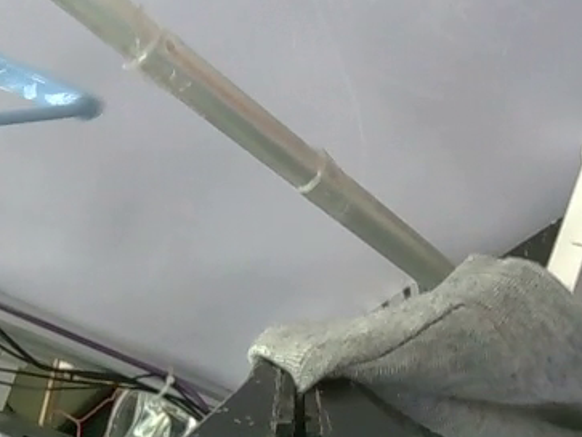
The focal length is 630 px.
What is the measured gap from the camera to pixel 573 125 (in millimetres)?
490

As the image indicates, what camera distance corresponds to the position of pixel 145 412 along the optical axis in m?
0.843

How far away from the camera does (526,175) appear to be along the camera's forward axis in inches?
20.61

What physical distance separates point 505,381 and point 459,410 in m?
0.012

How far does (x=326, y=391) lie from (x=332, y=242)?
492 mm

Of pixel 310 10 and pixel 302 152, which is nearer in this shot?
pixel 302 152

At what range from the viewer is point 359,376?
0.112m

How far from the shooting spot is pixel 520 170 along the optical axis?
1.712 feet

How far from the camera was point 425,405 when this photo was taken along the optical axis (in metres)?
0.124

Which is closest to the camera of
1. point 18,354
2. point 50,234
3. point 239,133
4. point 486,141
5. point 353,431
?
point 353,431

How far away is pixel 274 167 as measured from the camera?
0.320 meters

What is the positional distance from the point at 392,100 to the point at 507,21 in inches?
3.85

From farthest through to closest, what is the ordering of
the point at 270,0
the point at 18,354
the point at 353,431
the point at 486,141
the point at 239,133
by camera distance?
the point at 18,354, the point at 486,141, the point at 270,0, the point at 239,133, the point at 353,431

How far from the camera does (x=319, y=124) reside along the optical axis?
50.3 cm

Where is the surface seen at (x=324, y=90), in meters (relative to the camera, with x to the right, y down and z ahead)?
(0.026, -0.097, 0.483)

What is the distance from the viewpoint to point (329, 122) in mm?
502

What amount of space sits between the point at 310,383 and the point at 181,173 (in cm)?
45.2

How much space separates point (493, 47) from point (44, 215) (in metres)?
0.406

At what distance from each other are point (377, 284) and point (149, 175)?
0.246 m

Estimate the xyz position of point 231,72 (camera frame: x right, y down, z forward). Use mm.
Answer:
(-44, -108, 477)

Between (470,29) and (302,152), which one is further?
(470,29)

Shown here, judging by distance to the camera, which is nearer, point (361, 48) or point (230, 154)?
point (361, 48)

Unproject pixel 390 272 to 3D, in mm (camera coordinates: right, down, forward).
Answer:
(98, 54, 615)
